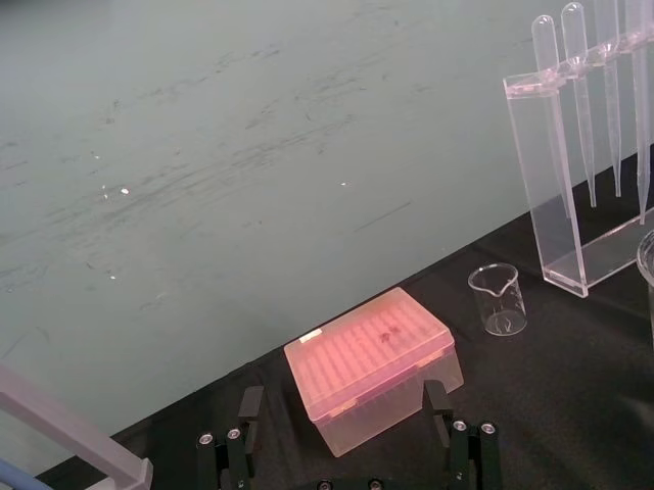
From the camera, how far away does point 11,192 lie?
527mm

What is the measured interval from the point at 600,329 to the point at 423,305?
161 mm

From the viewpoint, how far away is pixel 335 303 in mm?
722

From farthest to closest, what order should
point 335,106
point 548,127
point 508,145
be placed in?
1. point 508,145
2. point 335,106
3. point 548,127

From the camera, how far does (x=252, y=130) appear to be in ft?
1.950

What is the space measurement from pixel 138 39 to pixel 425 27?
1.369ft

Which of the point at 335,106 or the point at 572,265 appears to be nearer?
the point at 572,265

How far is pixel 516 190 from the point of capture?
0.770 metres

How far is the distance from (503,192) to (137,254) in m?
0.643

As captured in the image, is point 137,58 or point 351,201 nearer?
point 137,58

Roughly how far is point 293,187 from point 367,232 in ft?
0.498

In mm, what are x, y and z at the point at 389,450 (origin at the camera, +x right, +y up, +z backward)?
(41, -142, -278)

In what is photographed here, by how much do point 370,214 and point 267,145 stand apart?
0.207m

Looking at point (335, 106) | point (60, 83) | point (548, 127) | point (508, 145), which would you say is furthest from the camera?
point (508, 145)

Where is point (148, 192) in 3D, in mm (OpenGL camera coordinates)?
(-259, 75, -575)

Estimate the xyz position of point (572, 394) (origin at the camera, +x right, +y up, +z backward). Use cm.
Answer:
(15.4, -9.5, -25.6)

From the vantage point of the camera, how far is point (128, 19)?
0.513m

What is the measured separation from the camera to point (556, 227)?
316 mm

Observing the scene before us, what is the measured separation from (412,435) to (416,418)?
14mm

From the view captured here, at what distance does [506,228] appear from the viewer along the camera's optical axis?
0.470 metres

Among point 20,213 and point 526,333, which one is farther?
point 20,213

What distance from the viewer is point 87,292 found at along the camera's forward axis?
591mm

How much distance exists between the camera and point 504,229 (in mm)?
470
